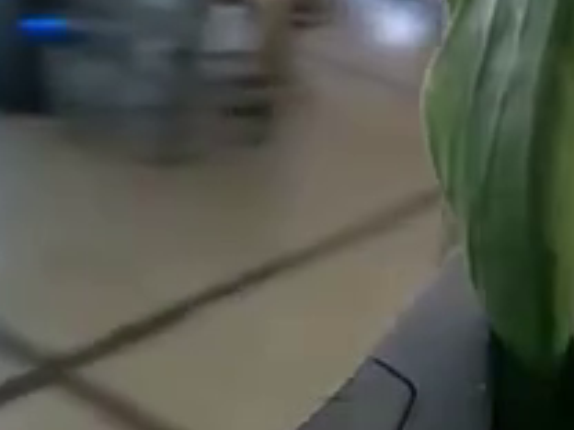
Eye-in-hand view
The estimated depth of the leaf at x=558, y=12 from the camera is 0.07 meters.
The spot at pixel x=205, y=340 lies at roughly 2.38 meters from the camera.
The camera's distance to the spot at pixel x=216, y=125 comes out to 3.73 meters.
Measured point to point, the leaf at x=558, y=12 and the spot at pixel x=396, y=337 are 0.03 meters apart.
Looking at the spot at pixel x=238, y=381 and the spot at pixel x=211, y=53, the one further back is the spot at pixel x=211, y=53.
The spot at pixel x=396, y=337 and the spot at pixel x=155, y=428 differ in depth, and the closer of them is the spot at pixel x=396, y=337.
